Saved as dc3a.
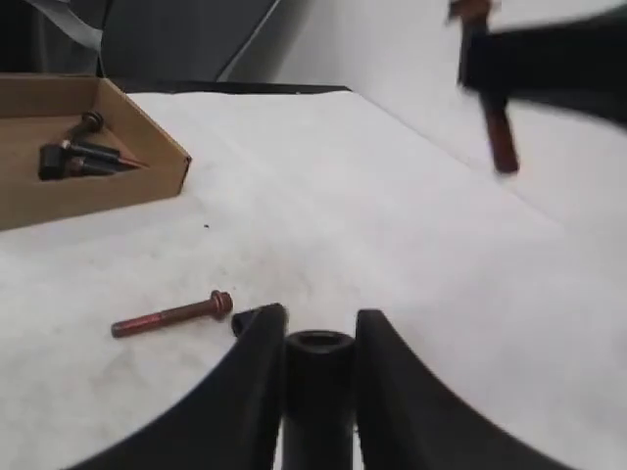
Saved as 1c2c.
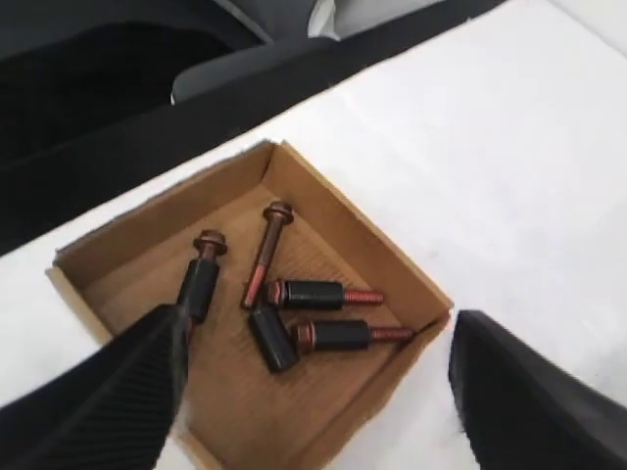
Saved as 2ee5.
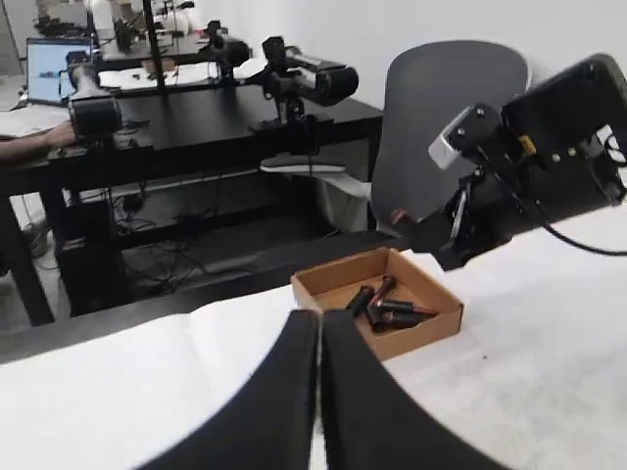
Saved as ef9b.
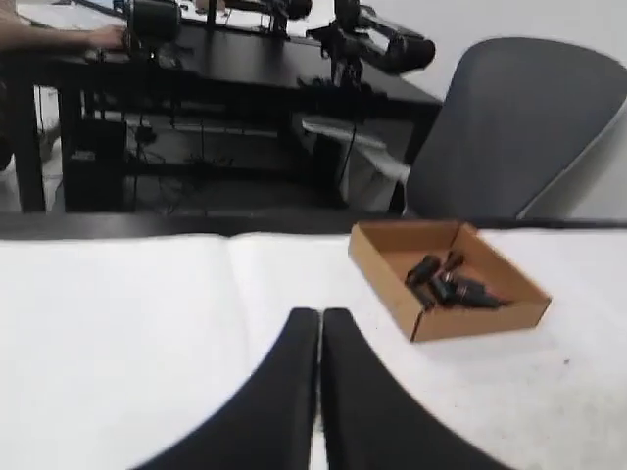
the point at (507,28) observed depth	127.0 cm
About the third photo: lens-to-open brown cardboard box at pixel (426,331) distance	53.0 cm
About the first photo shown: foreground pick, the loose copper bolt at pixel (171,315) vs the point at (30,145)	the loose copper bolt at pixel (171,315)
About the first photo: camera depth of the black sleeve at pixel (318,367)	10.0 cm
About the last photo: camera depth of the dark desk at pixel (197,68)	127.5 cm
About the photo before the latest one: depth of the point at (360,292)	61.5 cm
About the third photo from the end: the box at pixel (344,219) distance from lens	30.5 cm
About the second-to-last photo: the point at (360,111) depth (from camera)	166.6 cm
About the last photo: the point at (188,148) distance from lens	266.5 cm
